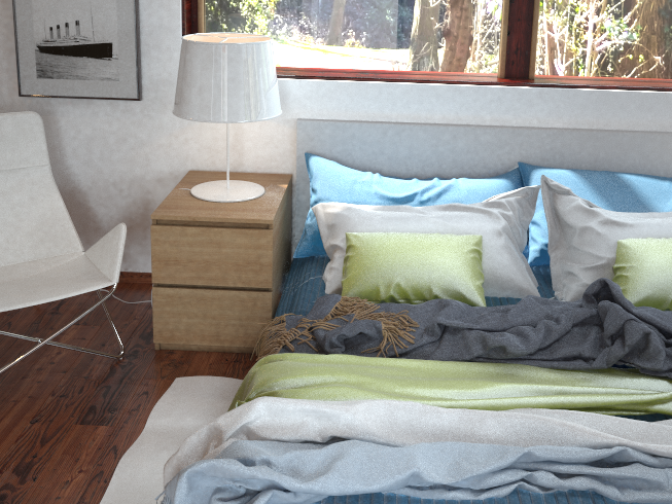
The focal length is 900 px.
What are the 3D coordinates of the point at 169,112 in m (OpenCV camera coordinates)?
(-0.68, -0.57, 3.65)

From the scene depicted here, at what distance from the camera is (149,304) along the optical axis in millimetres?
3698

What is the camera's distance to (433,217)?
10.4ft

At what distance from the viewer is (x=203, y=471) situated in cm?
194

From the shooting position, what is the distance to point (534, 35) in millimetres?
3565

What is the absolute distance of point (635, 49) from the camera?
3.58 metres

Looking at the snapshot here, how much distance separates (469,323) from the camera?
2567 millimetres

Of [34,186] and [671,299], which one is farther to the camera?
[34,186]

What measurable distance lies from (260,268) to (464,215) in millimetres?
740

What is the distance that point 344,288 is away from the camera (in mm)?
2951

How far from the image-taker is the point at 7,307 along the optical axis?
9.38 feet

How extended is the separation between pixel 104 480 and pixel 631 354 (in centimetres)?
147

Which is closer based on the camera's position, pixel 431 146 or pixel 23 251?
pixel 23 251

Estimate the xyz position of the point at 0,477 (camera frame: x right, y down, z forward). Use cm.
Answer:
(-92, 61, 258)

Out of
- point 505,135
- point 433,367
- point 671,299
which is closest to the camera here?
point 433,367

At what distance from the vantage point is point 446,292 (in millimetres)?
2900

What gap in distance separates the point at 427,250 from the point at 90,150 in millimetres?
1585

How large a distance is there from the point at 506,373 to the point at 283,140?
161cm

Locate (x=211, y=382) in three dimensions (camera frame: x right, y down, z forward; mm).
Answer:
(-412, 424, 3058)

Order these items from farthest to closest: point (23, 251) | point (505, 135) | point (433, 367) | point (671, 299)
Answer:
point (505, 135)
point (23, 251)
point (671, 299)
point (433, 367)

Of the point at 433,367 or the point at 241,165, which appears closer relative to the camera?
the point at 433,367

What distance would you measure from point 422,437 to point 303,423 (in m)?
0.28

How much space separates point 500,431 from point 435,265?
2.77 feet
